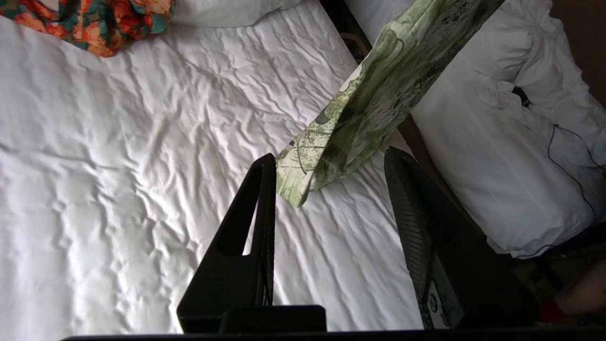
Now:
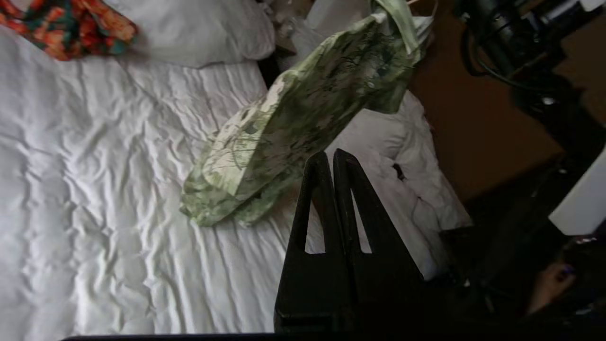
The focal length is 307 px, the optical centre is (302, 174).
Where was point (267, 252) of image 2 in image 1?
[375, 237]
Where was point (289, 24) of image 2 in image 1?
out of view
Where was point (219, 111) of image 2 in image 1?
[287, 71]
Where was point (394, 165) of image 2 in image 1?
[514, 89]
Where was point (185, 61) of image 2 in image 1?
[237, 20]
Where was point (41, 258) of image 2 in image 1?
[131, 291]
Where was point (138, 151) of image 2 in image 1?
[206, 143]
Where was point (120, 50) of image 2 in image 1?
[162, 26]
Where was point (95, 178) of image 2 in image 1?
[167, 186]
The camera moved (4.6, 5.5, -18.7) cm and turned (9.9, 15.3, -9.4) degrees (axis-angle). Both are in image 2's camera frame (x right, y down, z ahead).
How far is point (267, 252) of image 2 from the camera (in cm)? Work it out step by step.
Same point in image 1: (375, 237)
Lens distortion: small
Without the rotation = (375, 237) rotated by (-9.9, -15.3, 9.4) degrees = (277, 298)
Parallax in y = 298 - 252 = 46 px
Pixels from centre = 298 - 174 = 124 px
Depth = (focal length · move down - pixels from centre · move ahead) / parallax = (307 · 5.5 - 124 · (-18.7)) / 46 = (1688.5 - (-2318.8)) / 46 = 4007.3 / 46 = 87.1 cm
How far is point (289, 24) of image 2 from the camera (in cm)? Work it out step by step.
Same point in image 1: out of view, so can't triangulate
Depth ≈ 199.2 cm
